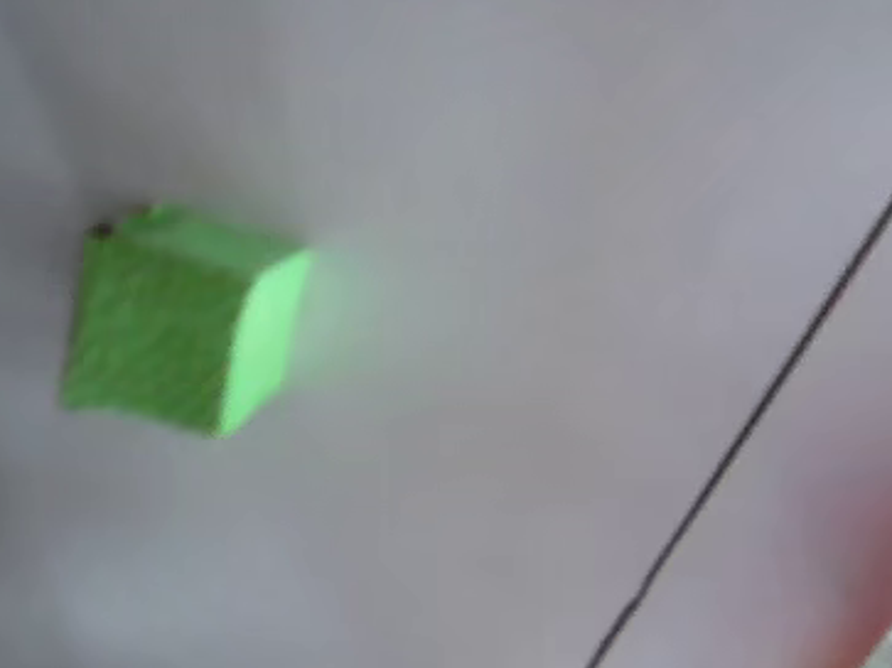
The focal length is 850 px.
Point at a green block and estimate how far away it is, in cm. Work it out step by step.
Location: (187, 298)
Opposite edges: (80, 300), (290, 339)
Apparent size = √((290 − 80)² + (339 − 300)²) = 214 px
True size ≈ 4.0 cm
Depth = focal length × true size ÷ apparent size = 850 × 4.0 ÷ 214 = 15.9 cm
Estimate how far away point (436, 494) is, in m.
0.18
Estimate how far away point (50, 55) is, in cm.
17.2
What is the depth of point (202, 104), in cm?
16.8
